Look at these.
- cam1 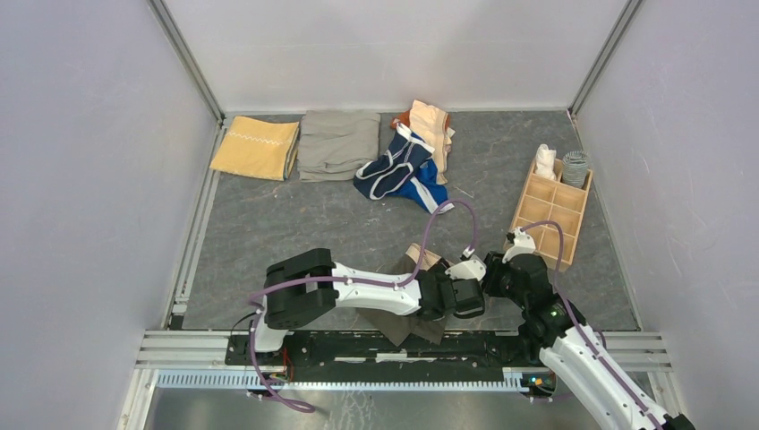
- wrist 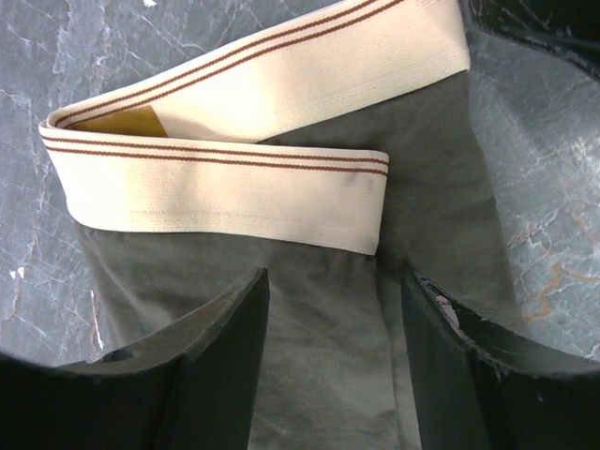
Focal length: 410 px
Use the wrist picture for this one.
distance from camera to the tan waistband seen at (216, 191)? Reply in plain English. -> Seen from the camera, the tan waistband seen at (216, 191) lies at a depth of 15.5 centimeters.
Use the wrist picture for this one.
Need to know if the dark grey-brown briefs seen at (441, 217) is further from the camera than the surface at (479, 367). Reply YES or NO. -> YES
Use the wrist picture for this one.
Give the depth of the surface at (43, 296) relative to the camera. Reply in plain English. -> The camera is separated from the surface at (43, 296) by 23.3 centimeters.
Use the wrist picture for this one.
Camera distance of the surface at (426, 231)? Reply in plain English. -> The surface at (426, 231) has a depth from the camera of 14.1 centimeters.
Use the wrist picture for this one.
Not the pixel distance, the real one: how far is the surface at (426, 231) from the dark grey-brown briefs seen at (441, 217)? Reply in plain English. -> The real-world distance between the surface at (426, 231) and the dark grey-brown briefs seen at (441, 217) is approximately 0.7 centimeters.
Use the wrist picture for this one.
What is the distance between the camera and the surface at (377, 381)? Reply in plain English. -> The surface at (377, 381) lies at roughly 15.8 centimeters from the camera.
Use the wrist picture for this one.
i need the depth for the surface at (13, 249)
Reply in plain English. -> In camera coordinates, the surface at (13, 249) has a depth of 23.3 centimeters.
